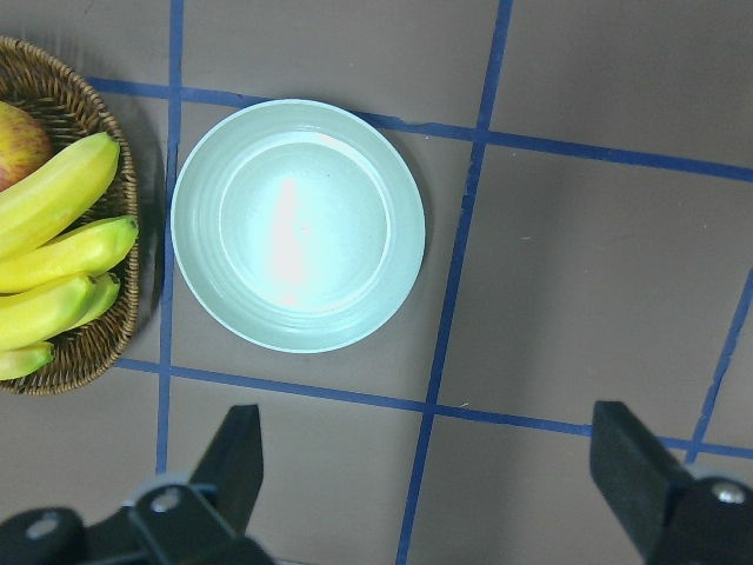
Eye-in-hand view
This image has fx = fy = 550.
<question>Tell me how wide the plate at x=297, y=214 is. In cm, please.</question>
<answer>19.6 cm.</answer>
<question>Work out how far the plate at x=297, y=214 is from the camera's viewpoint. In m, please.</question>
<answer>0.440 m.</answer>
